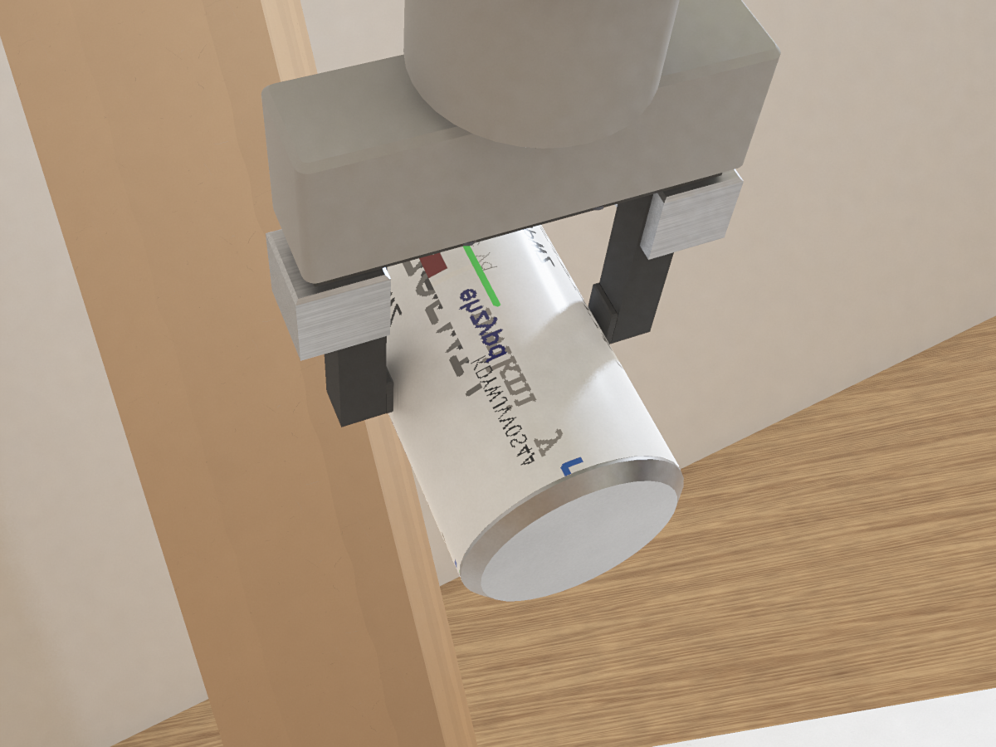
What's the range from the camera to the can at (521, 420)?

12.5 in.

how far between the spot at (58, 380) and the can at (521, 420)

83.2 in.

does the camera sit more than 80 in from the spot at (700, 554)

Yes.

